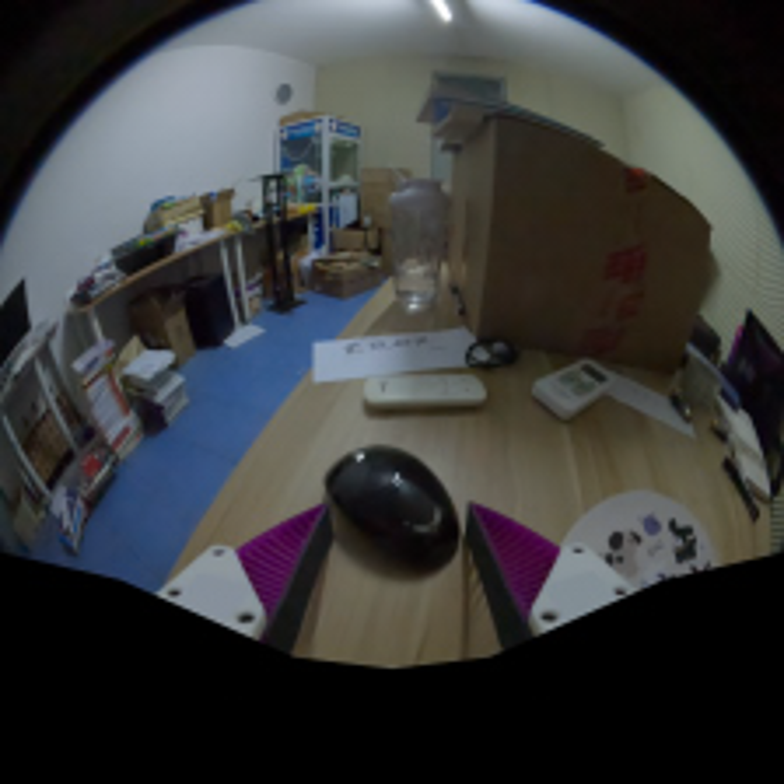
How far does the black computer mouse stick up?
3.8cm
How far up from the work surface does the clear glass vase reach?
20.7cm
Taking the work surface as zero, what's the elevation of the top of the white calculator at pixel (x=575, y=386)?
1.9cm
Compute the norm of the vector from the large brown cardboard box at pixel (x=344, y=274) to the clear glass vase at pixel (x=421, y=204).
217.3cm
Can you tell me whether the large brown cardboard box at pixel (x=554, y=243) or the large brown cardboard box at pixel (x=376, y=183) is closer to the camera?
the large brown cardboard box at pixel (x=554, y=243)
